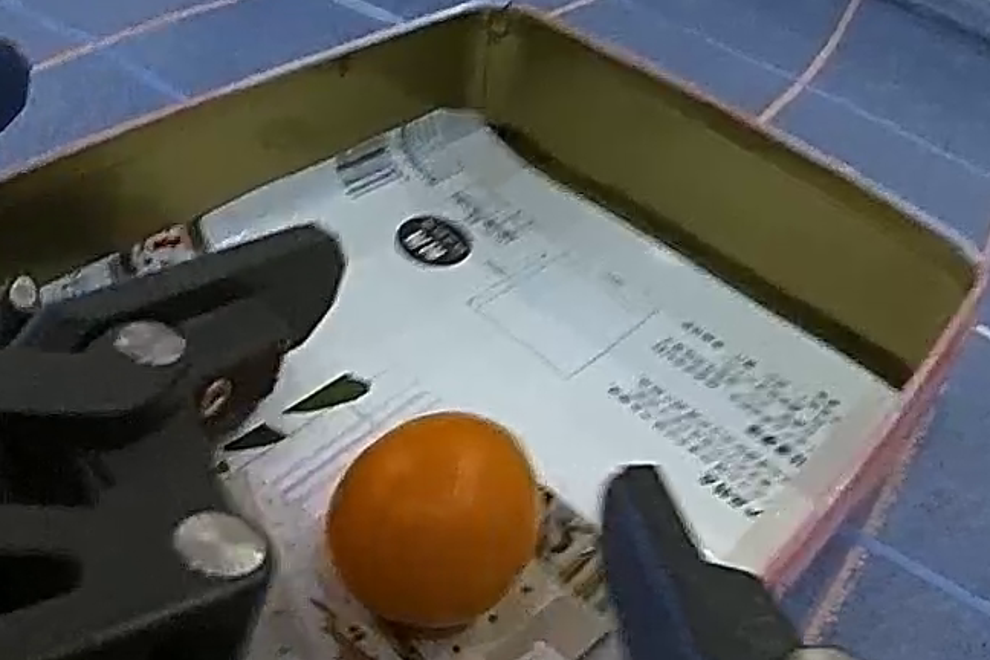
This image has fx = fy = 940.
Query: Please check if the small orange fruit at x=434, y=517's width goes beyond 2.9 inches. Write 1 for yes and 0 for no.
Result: 0
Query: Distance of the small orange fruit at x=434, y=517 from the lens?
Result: 6 inches
